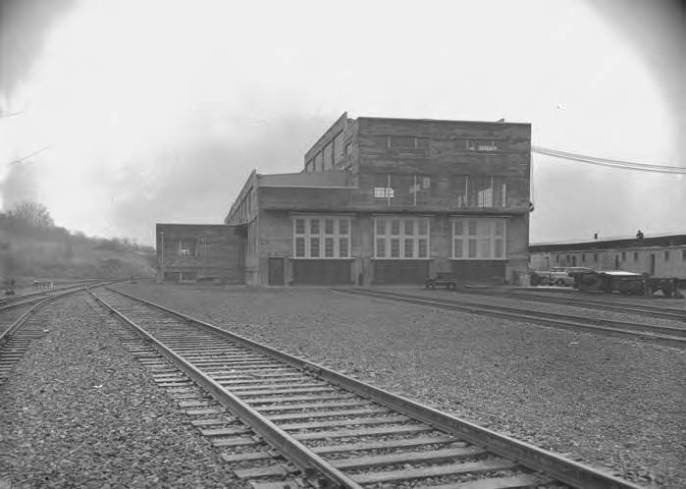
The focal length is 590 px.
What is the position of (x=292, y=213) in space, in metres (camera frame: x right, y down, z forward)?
(-3.46, -2.14, 40.81)

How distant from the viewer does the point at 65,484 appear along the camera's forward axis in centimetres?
416

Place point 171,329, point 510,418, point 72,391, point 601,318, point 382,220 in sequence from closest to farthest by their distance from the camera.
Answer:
point 510,418 → point 72,391 → point 171,329 → point 601,318 → point 382,220

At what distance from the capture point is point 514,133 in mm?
43000

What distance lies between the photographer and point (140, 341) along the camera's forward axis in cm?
1188

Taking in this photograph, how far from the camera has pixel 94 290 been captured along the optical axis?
37312 mm

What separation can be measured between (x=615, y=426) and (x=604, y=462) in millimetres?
1282

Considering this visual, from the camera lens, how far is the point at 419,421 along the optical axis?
5629 millimetres

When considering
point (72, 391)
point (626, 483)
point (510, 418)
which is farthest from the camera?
point (72, 391)

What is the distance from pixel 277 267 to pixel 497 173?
17262 millimetres

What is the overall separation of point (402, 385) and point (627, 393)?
276cm

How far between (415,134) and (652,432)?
1481 inches

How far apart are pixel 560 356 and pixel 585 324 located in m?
5.14

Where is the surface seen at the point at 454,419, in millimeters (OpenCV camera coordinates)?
(993, 1555, 5242)

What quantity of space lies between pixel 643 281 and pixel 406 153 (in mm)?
18278

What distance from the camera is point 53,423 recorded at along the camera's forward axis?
5707 millimetres

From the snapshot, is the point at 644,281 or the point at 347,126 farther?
the point at 347,126

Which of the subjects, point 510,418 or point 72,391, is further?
point 72,391

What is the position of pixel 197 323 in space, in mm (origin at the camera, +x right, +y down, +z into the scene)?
(-3663, 1992, 14891)

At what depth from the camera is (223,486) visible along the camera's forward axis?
409 centimetres

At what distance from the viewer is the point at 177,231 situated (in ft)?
178

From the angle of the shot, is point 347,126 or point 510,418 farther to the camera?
point 347,126

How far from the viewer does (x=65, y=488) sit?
4.09 metres
